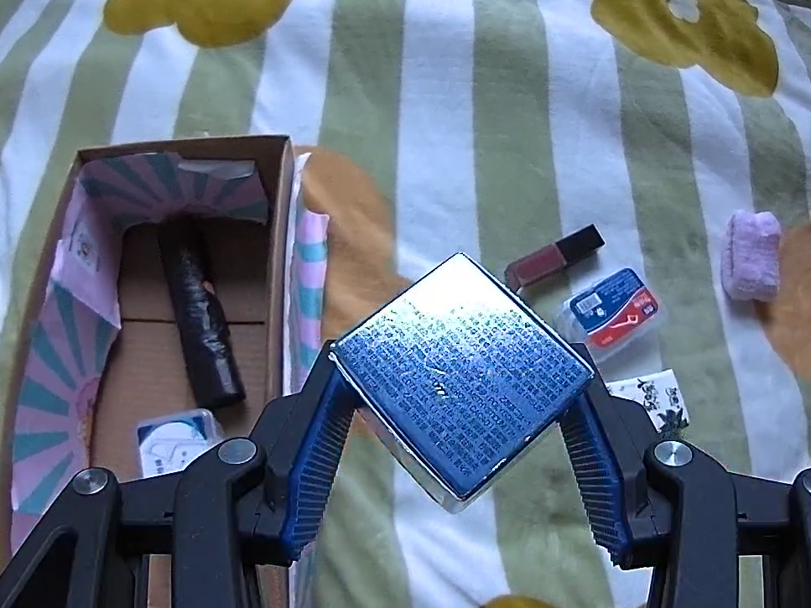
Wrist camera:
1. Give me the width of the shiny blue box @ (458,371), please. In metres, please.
0.041 m.
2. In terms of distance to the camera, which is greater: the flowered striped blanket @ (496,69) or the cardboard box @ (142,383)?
The flowered striped blanket.
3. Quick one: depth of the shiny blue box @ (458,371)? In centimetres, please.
10.2 cm.
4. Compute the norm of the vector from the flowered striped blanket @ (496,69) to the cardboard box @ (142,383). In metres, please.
0.404 m.
